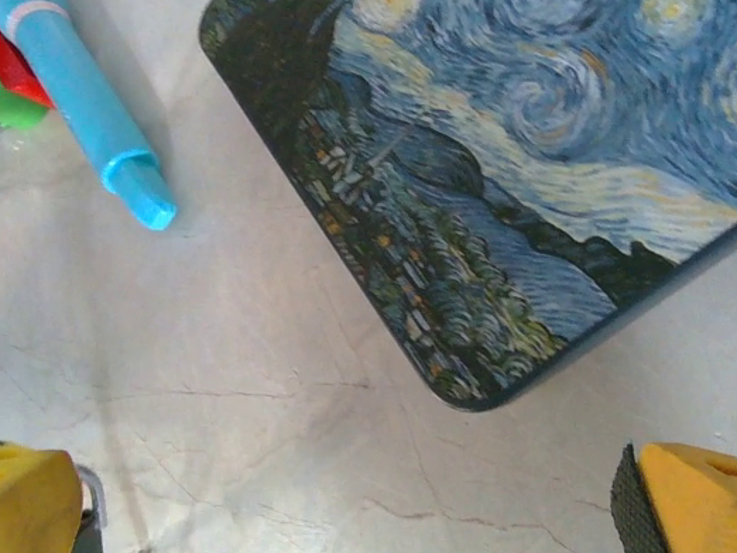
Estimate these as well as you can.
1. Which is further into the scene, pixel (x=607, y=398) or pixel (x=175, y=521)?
pixel (x=175, y=521)
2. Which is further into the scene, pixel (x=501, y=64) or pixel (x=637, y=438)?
pixel (x=637, y=438)
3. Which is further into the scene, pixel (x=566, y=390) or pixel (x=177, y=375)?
pixel (x=177, y=375)
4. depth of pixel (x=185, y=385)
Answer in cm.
27.5
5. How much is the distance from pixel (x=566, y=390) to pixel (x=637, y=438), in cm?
2.6
